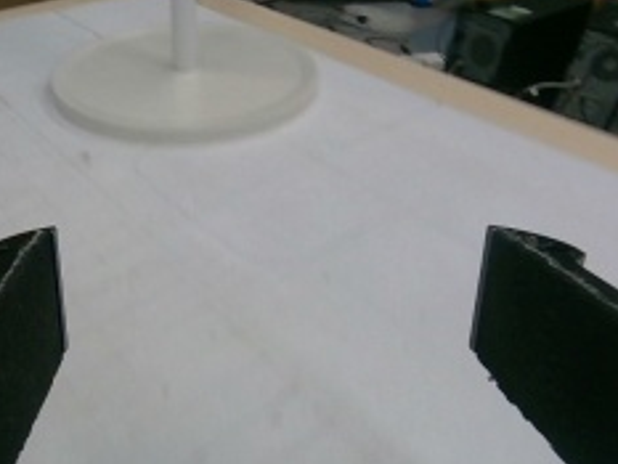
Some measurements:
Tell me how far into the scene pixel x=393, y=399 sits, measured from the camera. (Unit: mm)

232mm.

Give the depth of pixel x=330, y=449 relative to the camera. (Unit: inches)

8.3in.

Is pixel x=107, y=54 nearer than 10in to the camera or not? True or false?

False.

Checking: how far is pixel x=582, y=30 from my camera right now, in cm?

174.9cm.

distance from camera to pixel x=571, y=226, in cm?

33.7cm.

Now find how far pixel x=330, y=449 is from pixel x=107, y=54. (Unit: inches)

15.0in.

